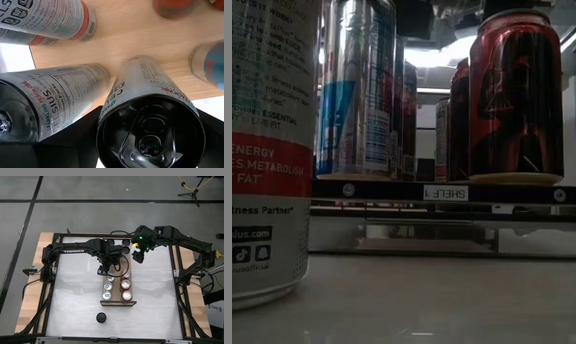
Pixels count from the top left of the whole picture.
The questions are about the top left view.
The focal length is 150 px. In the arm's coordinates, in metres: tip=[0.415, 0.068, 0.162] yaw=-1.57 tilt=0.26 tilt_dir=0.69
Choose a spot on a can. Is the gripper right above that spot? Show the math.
Can: pixel (150, 126)
Where the gripper would land: (141, 112)
Offset right in the picture ≈ 0.007 m
Offset up in the picture ≈ 0.004 m
Picture right, in the arm's axes = (cos(yaw), sin(yaw)) = (cos(-1.57), sin(-1.57)) = (0.001, -1.000)
Picture up, in the arm's axes = (-sin(yaw), cos(yaw)) = (1.000, 0.001)
Move = offset right * picture right + offset up * picture up = 0.007 * (0.001, -1.000) + 0.004 * (1.000, 0.001) = (0.004, -0.007) m
Target = tip + move = (0.415, 0.068) + (0.004, -0.007) = (0.419, 0.061) m
Length of the move = sqrt(0.004^2 + (-0.007)^2) = 0.008 m
Lined up (within 0.02 m)? 0.008 < 0.02, so yes
